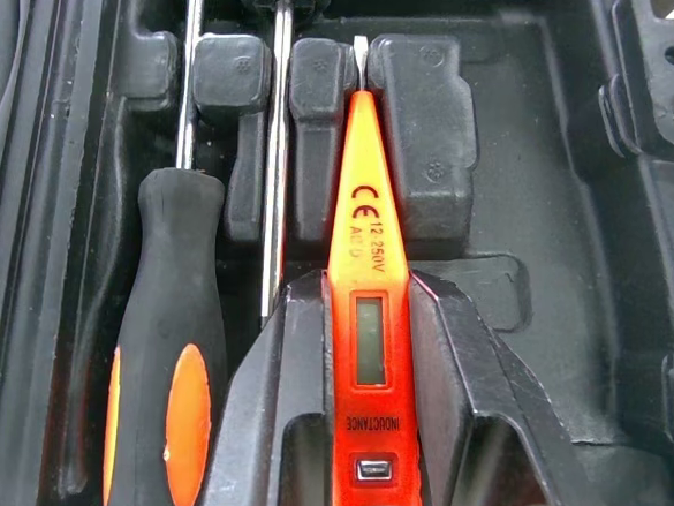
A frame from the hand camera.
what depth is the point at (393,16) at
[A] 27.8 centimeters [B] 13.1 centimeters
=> B
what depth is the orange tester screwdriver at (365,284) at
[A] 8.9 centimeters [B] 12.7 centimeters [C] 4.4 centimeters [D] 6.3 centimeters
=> A
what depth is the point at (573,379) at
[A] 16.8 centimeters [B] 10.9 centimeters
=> B
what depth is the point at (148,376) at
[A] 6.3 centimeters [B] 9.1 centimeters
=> B
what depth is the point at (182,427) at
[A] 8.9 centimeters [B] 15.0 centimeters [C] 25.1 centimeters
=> A
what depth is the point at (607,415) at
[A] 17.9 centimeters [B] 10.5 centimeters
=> B
